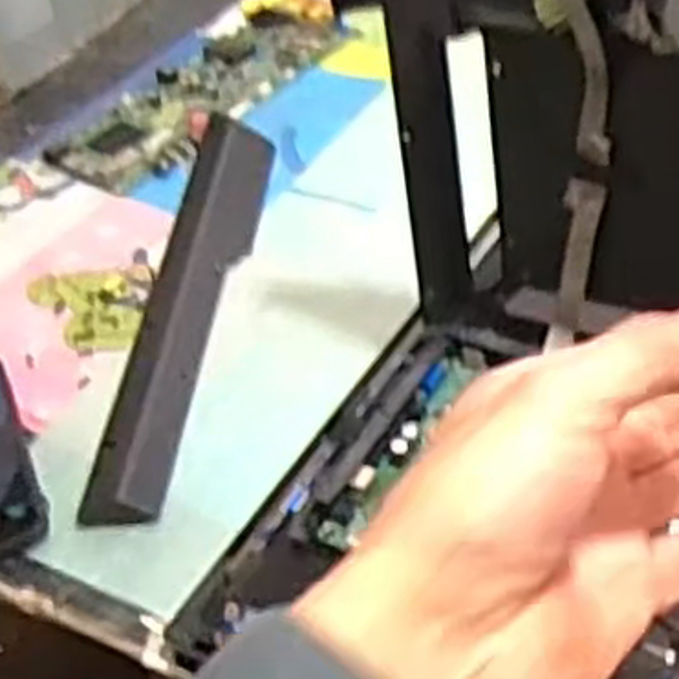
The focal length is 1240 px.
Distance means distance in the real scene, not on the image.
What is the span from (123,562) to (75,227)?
0.31 meters

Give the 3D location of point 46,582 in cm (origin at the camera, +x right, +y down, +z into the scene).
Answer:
(-16.1, 13.4, 69.4)

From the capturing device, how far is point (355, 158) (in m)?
0.95

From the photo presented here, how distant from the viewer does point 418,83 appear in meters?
0.65

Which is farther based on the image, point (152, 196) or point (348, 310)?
point (152, 196)

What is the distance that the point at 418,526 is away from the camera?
0.30 meters

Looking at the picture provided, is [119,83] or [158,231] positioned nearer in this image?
[158,231]

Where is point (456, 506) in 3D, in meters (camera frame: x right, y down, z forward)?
(0.029, 0.041, 0.303)

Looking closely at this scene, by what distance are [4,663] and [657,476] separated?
732mm

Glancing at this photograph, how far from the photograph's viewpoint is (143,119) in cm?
100.5

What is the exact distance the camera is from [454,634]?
0.30 metres

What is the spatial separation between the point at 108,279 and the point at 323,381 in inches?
7.32

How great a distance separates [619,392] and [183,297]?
54.1 centimetres

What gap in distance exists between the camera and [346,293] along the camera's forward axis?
0.84m

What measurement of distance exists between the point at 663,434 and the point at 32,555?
17.01 inches

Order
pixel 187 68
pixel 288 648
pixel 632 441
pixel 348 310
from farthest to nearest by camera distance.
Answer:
pixel 187 68 > pixel 348 310 > pixel 632 441 > pixel 288 648

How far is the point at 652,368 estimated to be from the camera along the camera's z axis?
0.32 m

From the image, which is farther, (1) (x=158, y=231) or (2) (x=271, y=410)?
(1) (x=158, y=231)

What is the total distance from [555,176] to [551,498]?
0.40 meters

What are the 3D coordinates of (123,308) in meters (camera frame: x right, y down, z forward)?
(-0.145, -0.021, 0.839)

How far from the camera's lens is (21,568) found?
69.8cm

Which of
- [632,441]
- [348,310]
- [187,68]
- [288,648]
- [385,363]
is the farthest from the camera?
[187,68]

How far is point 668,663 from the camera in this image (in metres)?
0.55
